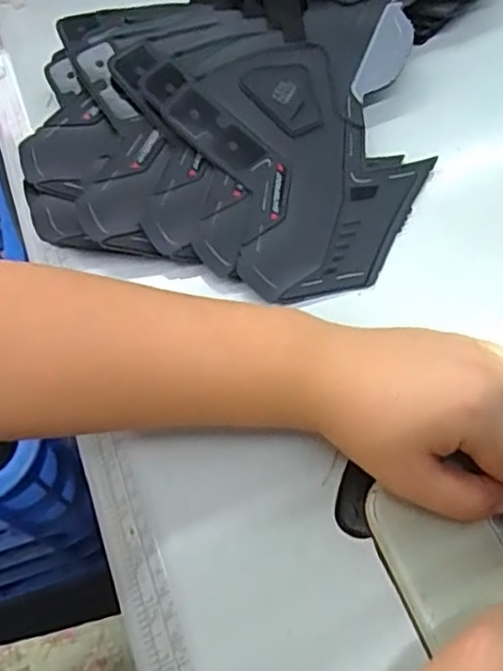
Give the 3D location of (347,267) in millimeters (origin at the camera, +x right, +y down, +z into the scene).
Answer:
(58, -41, 381)

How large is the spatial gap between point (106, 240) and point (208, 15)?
18.5 centimetres

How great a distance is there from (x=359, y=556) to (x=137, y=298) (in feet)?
0.517

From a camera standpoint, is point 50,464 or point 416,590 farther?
point 50,464

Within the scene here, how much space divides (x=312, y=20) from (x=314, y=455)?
0.295m

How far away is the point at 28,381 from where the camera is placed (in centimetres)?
28.3

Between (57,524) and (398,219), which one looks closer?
(398,219)

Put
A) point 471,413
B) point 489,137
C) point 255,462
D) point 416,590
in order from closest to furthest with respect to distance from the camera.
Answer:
point 471,413 < point 416,590 < point 255,462 < point 489,137

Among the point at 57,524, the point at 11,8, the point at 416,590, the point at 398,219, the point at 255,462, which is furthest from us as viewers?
the point at 57,524

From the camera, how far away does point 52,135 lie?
415 millimetres

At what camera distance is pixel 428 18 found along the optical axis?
0.466 metres

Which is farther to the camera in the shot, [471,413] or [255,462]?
[255,462]

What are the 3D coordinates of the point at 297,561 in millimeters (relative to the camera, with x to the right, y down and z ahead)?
(22, 103, 311)

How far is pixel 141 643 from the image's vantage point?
32.2cm

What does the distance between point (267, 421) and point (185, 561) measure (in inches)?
3.02

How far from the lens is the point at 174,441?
35.1 centimetres

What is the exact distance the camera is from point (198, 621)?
307mm

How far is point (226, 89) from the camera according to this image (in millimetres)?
407

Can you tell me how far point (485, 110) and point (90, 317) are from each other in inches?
13.84

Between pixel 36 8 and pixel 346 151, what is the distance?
1.060 feet

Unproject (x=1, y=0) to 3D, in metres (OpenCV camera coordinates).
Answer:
(-0.214, -0.287, 0.537)

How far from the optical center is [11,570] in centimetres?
66.5

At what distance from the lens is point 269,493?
0.327 m
